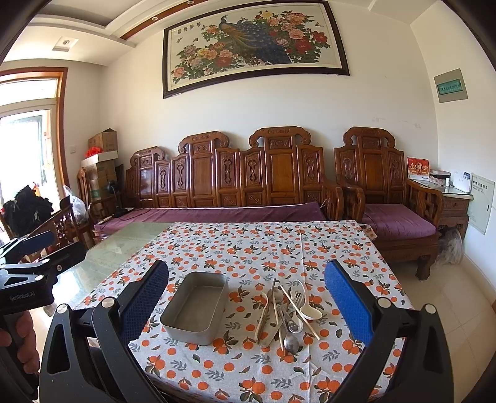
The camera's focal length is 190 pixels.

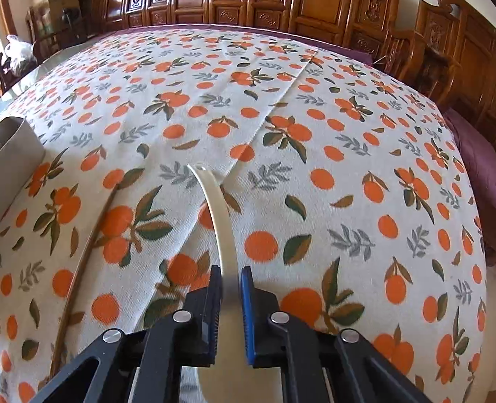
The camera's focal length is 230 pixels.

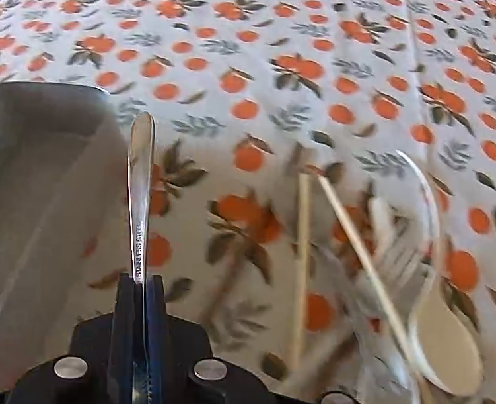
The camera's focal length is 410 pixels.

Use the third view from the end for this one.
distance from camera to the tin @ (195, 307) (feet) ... 1.5
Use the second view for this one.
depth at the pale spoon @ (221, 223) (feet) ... 0.5
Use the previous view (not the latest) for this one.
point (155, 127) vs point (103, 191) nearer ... point (103, 191)
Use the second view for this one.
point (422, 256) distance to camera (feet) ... 0.5
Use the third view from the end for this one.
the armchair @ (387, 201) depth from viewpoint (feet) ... 4.3
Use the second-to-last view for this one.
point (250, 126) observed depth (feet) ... 0.7
